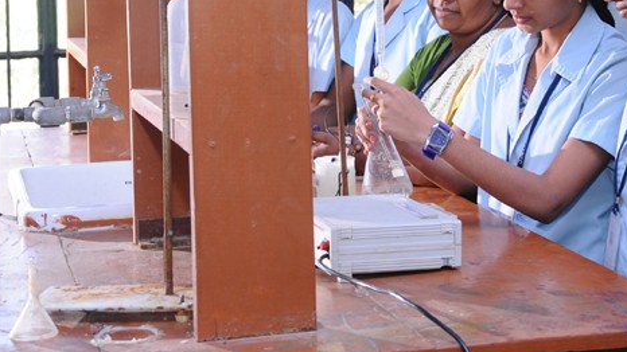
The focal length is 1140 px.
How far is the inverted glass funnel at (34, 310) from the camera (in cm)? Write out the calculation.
Opposite edges: (29, 268), (55, 337)
Real size ≈ 8.7 cm
Size in pixels = sqrt((55 - 29)^2 + (337 - 268)^2) = 74 px
Distance from the camera = focal length * real size / size in pixels = 1140 * 8.7 / 74 = 134.0 cm
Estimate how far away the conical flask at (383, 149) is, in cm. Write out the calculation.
Opposite edges: (366, 102), (366, 193)
Real size ≈ 16.0 cm
Size in pixels = 193 - 102 = 91 px
Distance from the camera = focal length * real size / size in pixels = 1140 * 16.0 / 91 = 200.4 cm
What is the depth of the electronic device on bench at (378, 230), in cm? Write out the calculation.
Opposite edges: (314, 237), (462, 230)
Real size ≈ 20.9 cm
Size in pixels = sqrt((462 - 314)^2 + (237 - 230)^2) = 148 px
Distance from the camera = focal length * real size / size in pixels = 1140 * 20.9 / 148 = 161.0 cm
